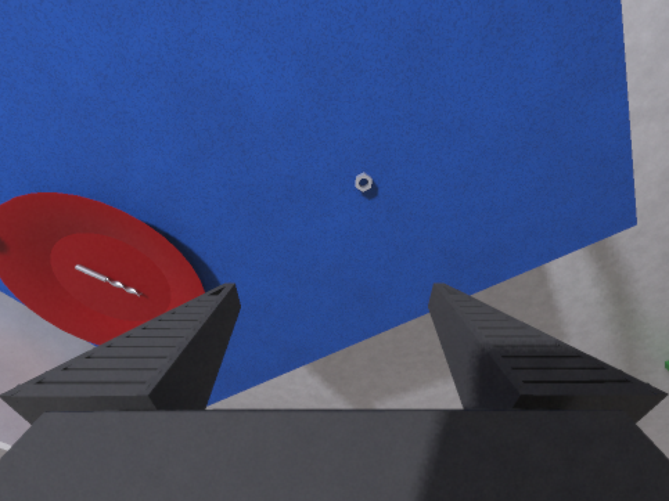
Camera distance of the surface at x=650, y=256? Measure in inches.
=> 46.2
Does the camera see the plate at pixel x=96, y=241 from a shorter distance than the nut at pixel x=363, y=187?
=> No
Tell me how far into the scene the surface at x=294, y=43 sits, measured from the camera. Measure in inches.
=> 8.2
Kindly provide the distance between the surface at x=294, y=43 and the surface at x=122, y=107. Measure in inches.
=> 6.7
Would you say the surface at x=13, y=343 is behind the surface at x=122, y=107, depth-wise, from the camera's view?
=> Yes
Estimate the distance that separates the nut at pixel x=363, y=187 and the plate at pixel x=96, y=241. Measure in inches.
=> 12.8
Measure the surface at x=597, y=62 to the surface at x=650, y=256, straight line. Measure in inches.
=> 62.3
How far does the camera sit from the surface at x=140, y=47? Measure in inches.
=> 8.4
